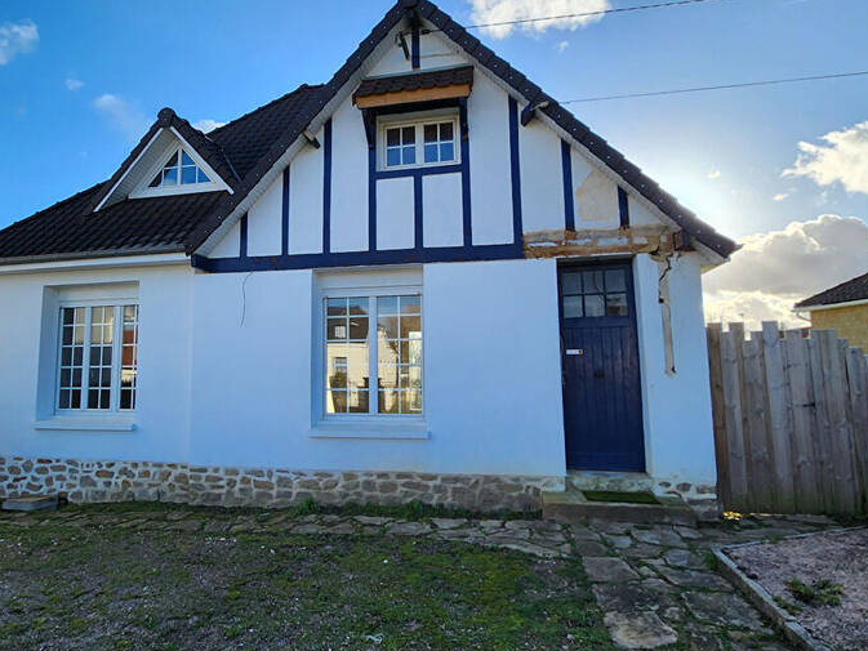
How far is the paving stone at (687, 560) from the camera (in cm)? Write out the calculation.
Opposite edges: (664, 557), (703, 561)
Real size: about 34.3 cm
Apparent size = sqrt((703 - 664)^2 + (561 - 557)^2) = 39 px
Focal length: about 520 px
Distance = focal length * real size / apparent size = 520 * 34.3 / 39 = 457.3 cm
